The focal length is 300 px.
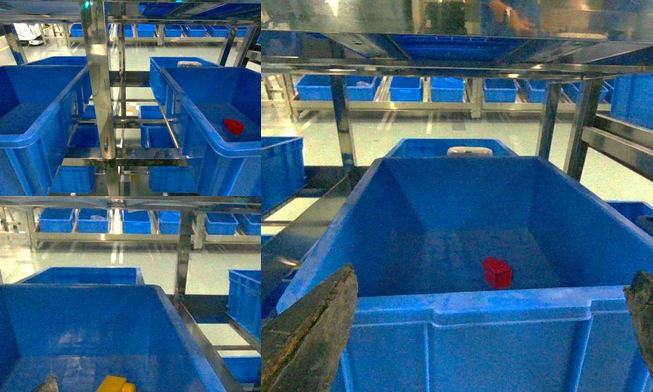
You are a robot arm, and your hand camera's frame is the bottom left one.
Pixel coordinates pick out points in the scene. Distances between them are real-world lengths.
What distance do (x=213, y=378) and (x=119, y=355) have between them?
0.423 meters

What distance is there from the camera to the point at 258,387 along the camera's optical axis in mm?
362

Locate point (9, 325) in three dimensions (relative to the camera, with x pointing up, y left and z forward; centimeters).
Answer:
(-7.1, 26.3, 66.8)

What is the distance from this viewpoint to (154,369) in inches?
23.15

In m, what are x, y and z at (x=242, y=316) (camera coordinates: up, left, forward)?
(-0.074, -0.374, 0.978)

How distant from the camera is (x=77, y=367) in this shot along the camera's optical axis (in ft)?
2.120

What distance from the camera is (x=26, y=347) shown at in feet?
2.270

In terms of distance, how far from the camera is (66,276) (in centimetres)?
112.1

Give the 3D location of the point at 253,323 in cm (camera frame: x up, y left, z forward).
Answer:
(-9.0, -37.5, 88.6)

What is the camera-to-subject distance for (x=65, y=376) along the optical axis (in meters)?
0.611

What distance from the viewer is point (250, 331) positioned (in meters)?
0.909

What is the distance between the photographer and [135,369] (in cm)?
63.1

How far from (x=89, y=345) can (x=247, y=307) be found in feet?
1.745

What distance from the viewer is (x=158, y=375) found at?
1.786 ft
